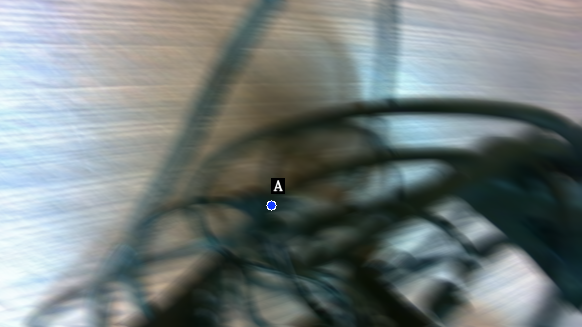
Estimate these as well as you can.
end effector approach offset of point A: 2.1 inches
